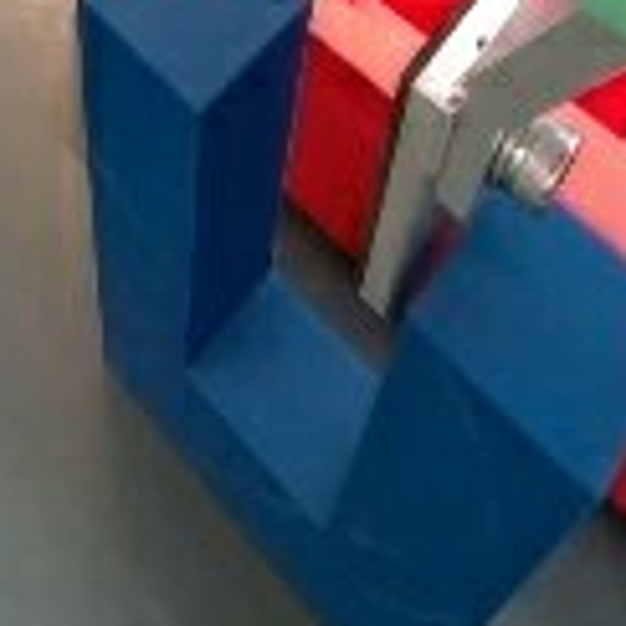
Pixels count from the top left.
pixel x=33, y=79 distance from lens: 25.2 centimeters
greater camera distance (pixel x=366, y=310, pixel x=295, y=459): pixel x=366, y=310
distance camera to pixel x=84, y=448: 20.6 centimeters
